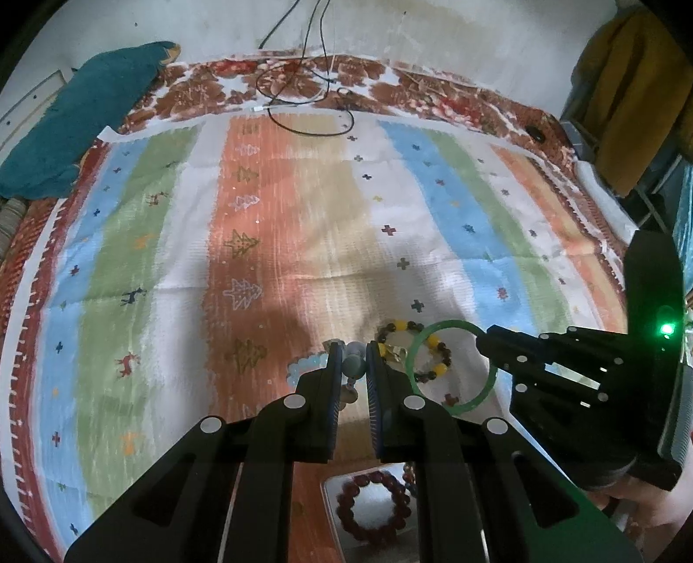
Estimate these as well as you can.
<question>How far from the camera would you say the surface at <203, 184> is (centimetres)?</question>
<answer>33.9 cm from the camera.</answer>
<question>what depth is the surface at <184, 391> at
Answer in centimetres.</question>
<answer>About 20.2 cm.</answer>
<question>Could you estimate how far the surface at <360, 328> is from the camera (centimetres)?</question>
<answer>Approximately 27.6 cm.</answer>
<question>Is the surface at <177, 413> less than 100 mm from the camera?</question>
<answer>No</answer>
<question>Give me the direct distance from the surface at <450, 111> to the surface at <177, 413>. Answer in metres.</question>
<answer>Approximately 0.923 m.</answer>
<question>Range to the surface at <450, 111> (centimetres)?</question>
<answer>The camera is 66.0 cm from the surface at <450, 111>.</answer>
